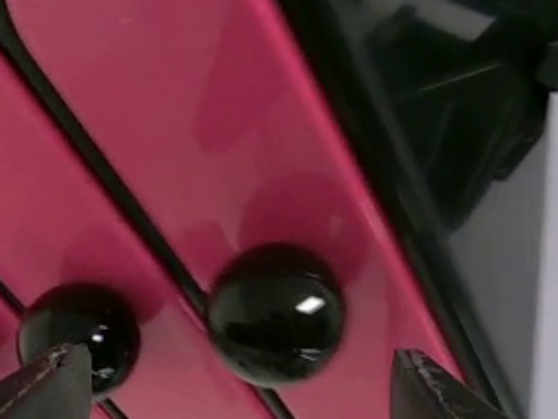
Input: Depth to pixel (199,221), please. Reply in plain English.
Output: Pixel (199,221) lies at roughly 169mm from the camera.
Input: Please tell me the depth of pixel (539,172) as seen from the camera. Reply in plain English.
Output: The depth of pixel (539,172) is 266mm.
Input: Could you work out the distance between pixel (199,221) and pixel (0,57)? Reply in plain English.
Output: Going straight from pixel (199,221) to pixel (0,57) covers 53mm.
